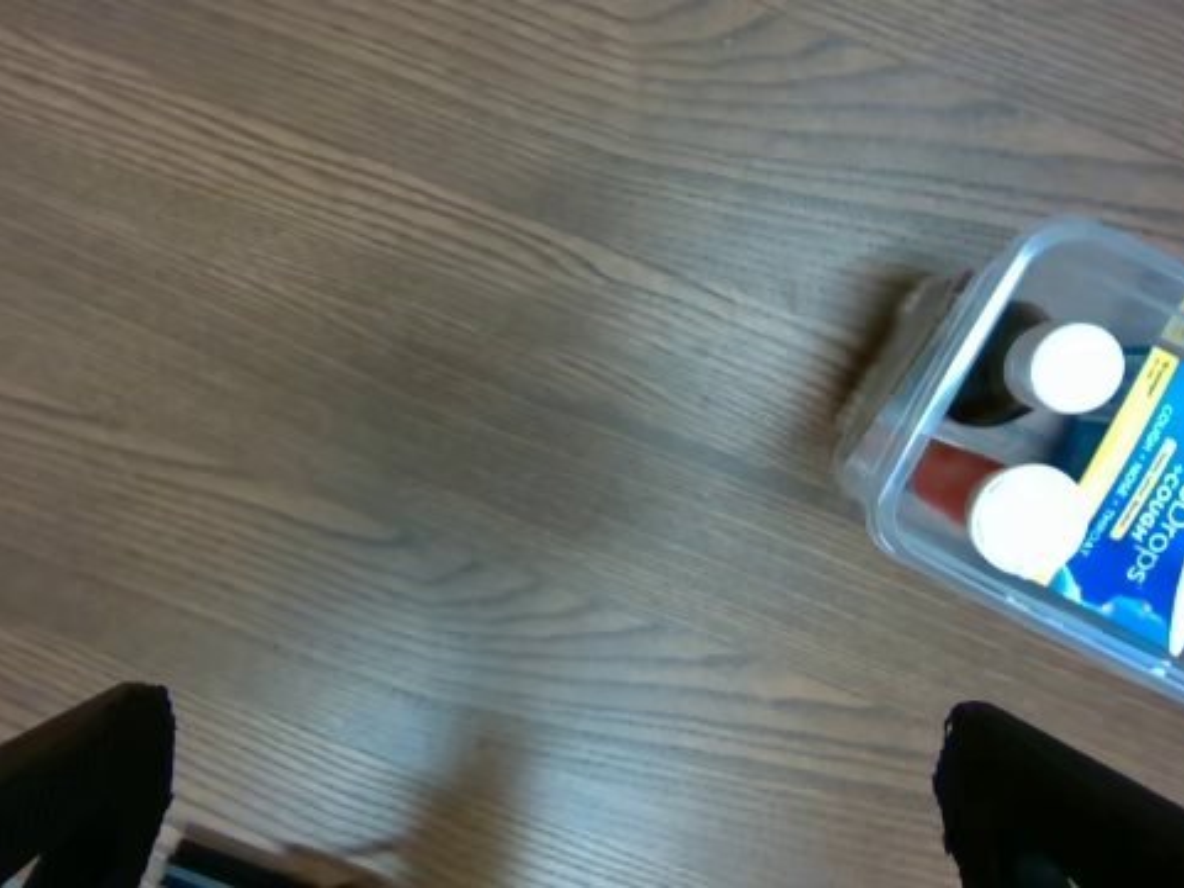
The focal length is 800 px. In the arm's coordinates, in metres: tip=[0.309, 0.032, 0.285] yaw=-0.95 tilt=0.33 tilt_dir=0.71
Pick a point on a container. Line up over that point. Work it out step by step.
Container: pixel (1079, 275)
Spot straight below the gripper: (570, 438)
Error right in the image ≈ 0.187 m
Error up in the image ≈ 0.073 m
Image right, in the arm's axes = (cos(yaw), sin(yaw)) = (cos(-0.95), sin(-0.95)) = (0.582, -0.813)
Image up, in the arm's axes = (-sin(yaw), cos(yaw)) = (0.813, 0.582)
Move = error right * image right + error up * image up = 0.187 * (0.582, -0.813) + 0.073 * (0.813, 0.582) = (0.168, -0.110) m
New position = tip + move = (0.309, 0.032) + (0.168, -0.110) = (0.477, -0.078) m
Distance to move = sqrt(0.168^2 + (-0.110)^2) = 0.201 m
Already lined up (within 0.02 m)? 0.201 >= 0.02, so no
